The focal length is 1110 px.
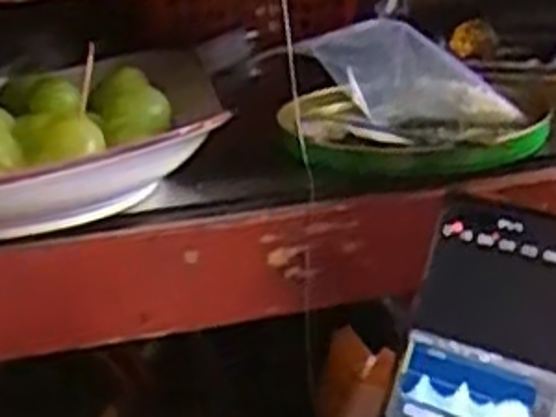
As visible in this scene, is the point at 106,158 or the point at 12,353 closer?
the point at 106,158

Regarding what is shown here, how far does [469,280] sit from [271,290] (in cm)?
11.2

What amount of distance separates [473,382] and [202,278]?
0.14 m

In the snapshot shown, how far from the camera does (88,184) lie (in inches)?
16.59

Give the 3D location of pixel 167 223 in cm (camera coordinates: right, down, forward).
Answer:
(-4.6, 0.6, 46.5)

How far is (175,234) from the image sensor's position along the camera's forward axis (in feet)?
1.52

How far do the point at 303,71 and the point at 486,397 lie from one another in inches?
9.38

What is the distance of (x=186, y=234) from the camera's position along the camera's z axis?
1.515 feet

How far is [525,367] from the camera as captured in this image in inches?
14.55

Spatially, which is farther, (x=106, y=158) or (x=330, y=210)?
(x=330, y=210)

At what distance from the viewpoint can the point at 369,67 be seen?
58.0 cm

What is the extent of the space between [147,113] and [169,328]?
0.10m

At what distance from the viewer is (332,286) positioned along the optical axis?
48.4cm

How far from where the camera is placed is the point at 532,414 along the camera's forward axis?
36.4cm

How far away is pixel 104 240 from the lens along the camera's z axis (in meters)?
0.46

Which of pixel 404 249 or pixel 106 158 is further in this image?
pixel 404 249

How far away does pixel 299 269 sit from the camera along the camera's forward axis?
1.574 ft

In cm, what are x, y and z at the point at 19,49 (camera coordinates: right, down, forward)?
(-14.1, -8.7, 61.9)

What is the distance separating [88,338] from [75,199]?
69 millimetres

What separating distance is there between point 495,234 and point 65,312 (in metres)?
0.18

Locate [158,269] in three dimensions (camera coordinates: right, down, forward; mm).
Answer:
(-49, 25, 463)
